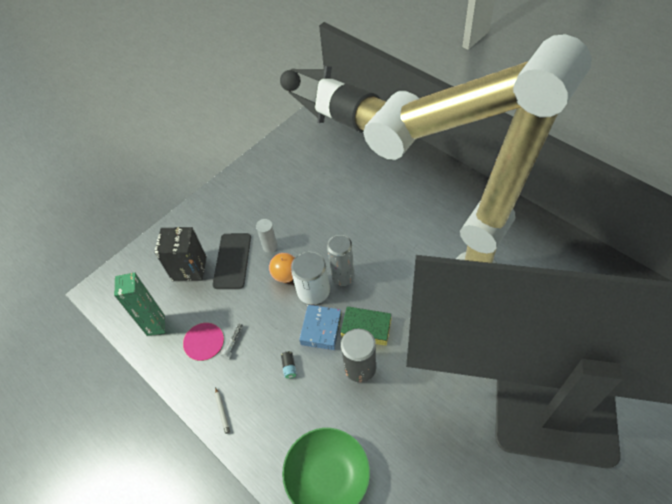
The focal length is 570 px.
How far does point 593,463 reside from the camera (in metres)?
1.046

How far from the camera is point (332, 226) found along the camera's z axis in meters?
1.391

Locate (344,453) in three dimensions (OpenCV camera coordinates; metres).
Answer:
(0.016, 0.382, 1.085)

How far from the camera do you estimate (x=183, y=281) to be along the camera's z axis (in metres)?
1.333

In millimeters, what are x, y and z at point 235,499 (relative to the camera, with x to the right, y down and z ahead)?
(-297, 729, 1679)

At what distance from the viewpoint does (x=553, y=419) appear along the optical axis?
1040 millimetres

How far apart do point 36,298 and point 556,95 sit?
78.29 inches

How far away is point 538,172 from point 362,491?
78.9 centimetres

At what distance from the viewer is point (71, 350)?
1985 mm

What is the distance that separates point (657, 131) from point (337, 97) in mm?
1887

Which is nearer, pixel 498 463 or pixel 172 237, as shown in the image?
pixel 498 463

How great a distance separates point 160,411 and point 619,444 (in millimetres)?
1349

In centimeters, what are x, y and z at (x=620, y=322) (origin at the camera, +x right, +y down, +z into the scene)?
(37.9, 9.4, 77.1)

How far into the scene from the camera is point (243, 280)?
1.314 m

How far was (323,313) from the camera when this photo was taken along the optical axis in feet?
4.040

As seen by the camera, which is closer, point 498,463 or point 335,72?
point 498,463

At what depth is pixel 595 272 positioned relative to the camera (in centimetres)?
127.2

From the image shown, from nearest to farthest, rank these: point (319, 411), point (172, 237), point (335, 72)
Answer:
point (319, 411) < point (172, 237) < point (335, 72)

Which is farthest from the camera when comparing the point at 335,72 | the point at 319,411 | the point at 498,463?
the point at 335,72

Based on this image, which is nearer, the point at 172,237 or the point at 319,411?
the point at 319,411

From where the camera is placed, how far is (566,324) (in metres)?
0.800

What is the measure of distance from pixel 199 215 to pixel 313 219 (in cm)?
29.2

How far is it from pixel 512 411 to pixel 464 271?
1.640 feet
